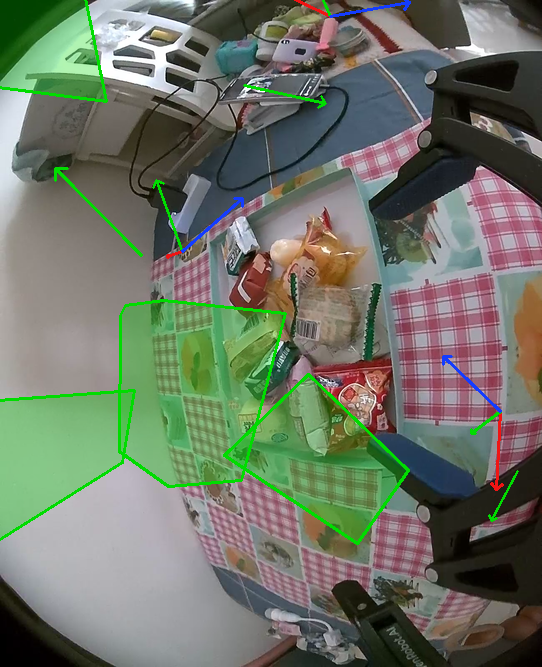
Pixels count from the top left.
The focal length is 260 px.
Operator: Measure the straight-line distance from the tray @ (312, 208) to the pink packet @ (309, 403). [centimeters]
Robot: 20.9 cm
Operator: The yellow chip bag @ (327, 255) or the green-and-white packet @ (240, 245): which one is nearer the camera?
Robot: The yellow chip bag
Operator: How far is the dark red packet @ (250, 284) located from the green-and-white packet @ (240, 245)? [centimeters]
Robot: 6.5 cm
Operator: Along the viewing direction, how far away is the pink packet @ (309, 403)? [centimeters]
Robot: 23.0 cm
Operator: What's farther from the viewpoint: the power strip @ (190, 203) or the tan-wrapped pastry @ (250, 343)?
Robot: The power strip
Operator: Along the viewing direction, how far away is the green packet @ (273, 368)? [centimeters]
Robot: 23.9 cm
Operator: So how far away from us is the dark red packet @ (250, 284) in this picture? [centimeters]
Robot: 25.2 cm
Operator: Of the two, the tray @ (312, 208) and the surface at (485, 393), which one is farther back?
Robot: The tray @ (312, 208)
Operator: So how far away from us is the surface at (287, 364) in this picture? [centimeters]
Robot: 24.8 cm
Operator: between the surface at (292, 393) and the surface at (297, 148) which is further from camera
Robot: The surface at (297, 148)
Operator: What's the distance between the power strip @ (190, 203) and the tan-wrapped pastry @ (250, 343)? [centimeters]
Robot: 30.8 cm
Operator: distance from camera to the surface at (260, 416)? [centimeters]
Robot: 27.0 cm
